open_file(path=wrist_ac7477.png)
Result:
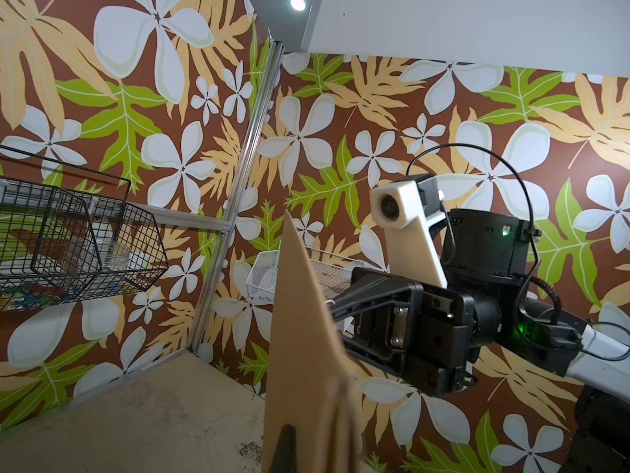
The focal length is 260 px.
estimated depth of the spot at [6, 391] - 41.0 centimeters
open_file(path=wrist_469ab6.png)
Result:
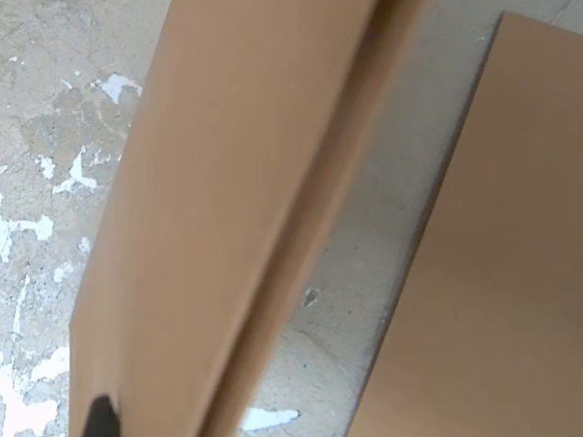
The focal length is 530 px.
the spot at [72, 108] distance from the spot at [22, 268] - 9.6 centimeters
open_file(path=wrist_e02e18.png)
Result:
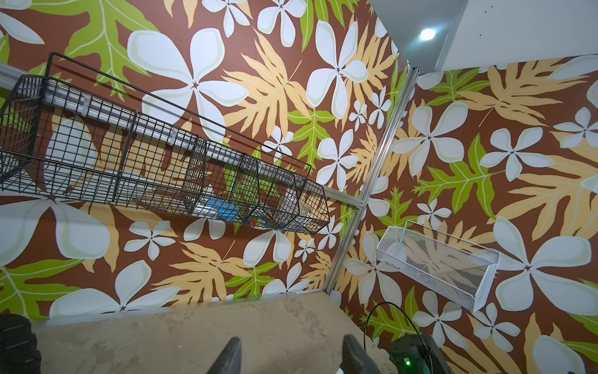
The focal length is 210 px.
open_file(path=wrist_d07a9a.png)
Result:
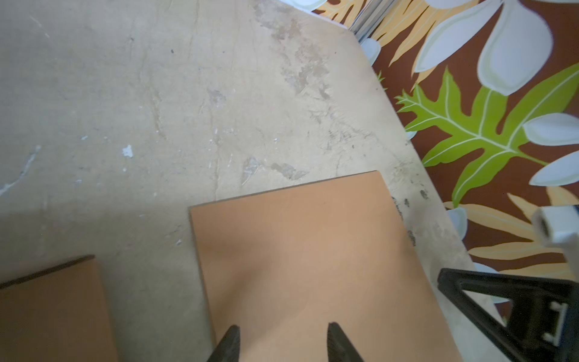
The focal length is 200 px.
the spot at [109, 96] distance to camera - 13.9 centimeters
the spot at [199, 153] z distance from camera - 15.7 centimeters
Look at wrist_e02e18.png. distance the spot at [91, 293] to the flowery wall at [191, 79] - 45.7 centimeters
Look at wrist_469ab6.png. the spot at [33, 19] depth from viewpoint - 30.7 centimeters
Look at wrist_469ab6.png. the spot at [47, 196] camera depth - 29.5 centimeters
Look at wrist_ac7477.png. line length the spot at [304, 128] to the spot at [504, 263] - 64.6 centimeters
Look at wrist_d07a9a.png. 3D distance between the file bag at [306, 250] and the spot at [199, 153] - 11.5 centimeters
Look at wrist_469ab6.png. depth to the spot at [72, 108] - 30.3 centimeters
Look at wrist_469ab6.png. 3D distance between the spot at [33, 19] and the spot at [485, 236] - 28.7 centimeters
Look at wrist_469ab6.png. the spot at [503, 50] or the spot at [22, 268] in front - the spot at [22, 268]
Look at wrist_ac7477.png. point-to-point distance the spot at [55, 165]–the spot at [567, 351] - 67.8 centimeters
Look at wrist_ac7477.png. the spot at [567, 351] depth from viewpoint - 26.2 centimeters
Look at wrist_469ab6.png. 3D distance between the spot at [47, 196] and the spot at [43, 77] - 7.3 centimeters
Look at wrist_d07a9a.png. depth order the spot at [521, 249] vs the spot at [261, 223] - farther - the spot at [521, 249]
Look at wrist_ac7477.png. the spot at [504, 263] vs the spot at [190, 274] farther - the spot at [190, 274]
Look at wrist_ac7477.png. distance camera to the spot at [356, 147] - 72.2 centimeters
